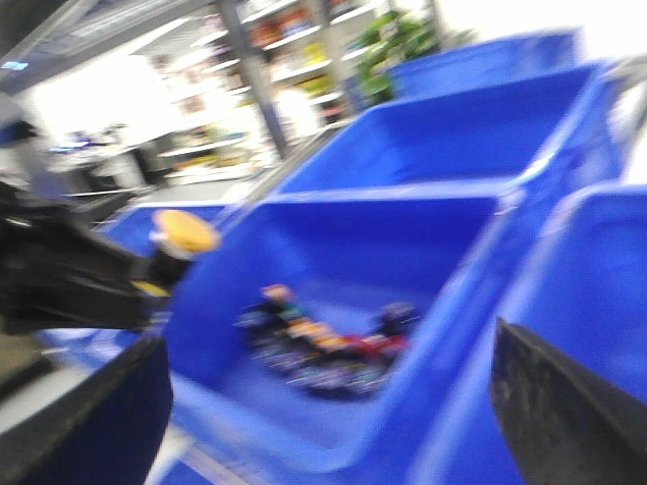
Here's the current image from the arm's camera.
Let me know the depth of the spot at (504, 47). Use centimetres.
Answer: 143.9 cm.
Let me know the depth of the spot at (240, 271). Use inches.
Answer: 29.6 in.
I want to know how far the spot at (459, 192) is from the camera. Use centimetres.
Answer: 52.7 cm.
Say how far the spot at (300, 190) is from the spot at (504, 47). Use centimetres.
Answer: 95.1 cm.
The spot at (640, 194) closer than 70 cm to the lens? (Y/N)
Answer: Y.
